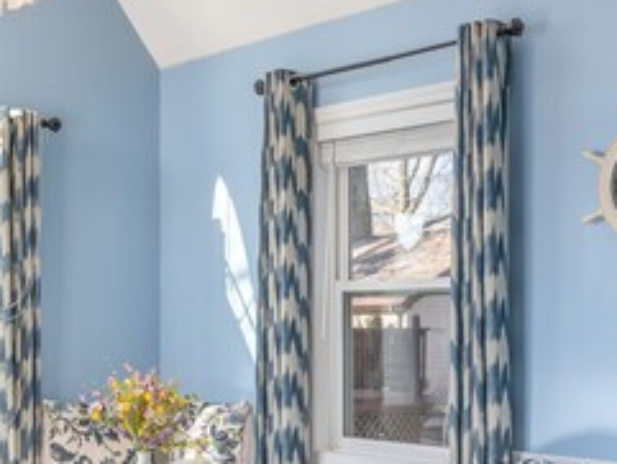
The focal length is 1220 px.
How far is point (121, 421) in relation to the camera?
3.13m

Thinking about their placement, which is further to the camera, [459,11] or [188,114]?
[188,114]

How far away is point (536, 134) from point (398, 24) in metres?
0.78

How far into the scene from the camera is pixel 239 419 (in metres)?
4.95

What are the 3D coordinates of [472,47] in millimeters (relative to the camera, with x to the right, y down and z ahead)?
(531, -596, 4093)

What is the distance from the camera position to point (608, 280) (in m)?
3.82

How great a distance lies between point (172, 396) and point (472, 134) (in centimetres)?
148

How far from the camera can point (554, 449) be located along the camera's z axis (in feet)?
12.9

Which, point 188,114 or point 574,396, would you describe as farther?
point 188,114

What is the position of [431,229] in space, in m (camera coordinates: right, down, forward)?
(0.45, -0.01, 4.54)

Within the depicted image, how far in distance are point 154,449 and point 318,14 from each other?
2262 mm

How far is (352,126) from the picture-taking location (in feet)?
15.5

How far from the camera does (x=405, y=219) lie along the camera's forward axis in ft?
15.2

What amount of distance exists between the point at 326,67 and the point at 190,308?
4.20 ft

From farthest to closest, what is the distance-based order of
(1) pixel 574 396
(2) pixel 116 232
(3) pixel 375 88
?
(2) pixel 116 232 > (3) pixel 375 88 > (1) pixel 574 396

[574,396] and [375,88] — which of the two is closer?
[574,396]

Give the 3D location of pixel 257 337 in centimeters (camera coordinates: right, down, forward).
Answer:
(-20, 42, 486)

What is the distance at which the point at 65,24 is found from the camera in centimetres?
532

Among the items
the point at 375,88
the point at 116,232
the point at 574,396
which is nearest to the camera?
the point at 574,396

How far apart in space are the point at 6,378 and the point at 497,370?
2.00 m

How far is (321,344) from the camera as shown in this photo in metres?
4.87

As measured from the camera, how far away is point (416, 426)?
4541 mm

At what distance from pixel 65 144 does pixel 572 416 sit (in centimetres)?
255
